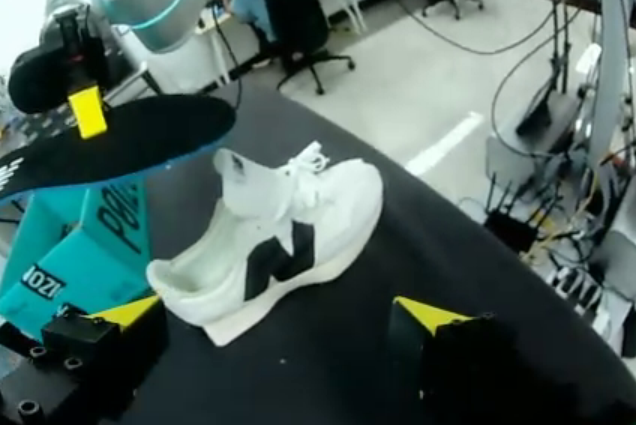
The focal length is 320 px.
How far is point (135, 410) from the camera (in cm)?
29.9
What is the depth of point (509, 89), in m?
1.480
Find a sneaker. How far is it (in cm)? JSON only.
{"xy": [294, 224], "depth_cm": 32.7}
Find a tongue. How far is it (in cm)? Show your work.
Pixel: (257, 191)
Opposite edges: (237, 216), (258, 164)
Size in pixels = sqrt((258 - 237)**2 + (216 - 164)**2) = 56 px
Real size ~ 5.5 cm
Distance from the camera = focal length * real size / size in pixels = 320 * 5.5 / 56 = 31.4 cm
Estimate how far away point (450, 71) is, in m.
1.836
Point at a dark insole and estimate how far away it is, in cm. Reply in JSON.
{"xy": [153, 131], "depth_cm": 21.6}
